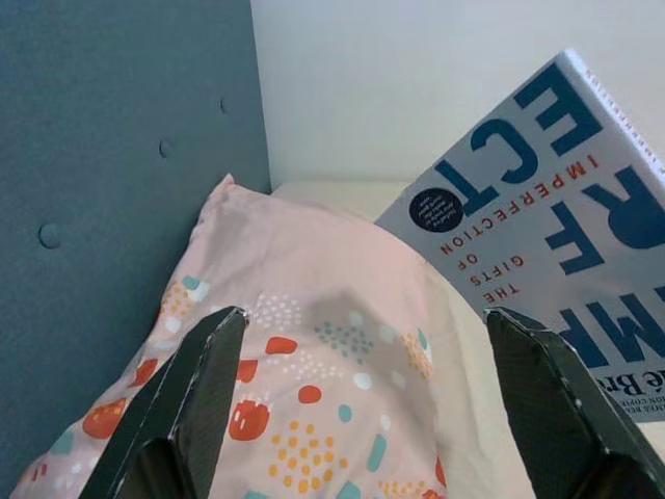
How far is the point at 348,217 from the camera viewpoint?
2.172ft

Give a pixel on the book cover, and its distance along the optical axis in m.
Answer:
(550, 238), 0.245 m

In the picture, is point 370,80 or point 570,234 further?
point 370,80

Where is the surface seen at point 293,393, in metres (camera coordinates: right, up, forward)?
(-0.036, -0.124, 0.364)

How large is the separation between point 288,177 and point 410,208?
0.74 m

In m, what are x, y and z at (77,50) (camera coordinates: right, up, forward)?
(-0.235, 0.180, 0.383)

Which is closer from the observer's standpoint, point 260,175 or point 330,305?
point 330,305

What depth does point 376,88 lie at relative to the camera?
2.882 ft

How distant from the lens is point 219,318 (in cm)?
10.2

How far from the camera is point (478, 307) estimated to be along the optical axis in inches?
11.99

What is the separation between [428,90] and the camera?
2.862 feet

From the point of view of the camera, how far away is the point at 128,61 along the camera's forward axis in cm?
45.5

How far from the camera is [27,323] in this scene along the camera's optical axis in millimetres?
346

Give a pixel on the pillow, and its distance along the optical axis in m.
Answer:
(313,365), 0.390 m

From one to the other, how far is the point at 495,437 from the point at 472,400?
5.0cm

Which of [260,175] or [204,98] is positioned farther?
[260,175]

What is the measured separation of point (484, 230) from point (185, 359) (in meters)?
0.22

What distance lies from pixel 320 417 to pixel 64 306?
253 millimetres

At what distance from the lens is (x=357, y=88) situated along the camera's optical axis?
882 millimetres
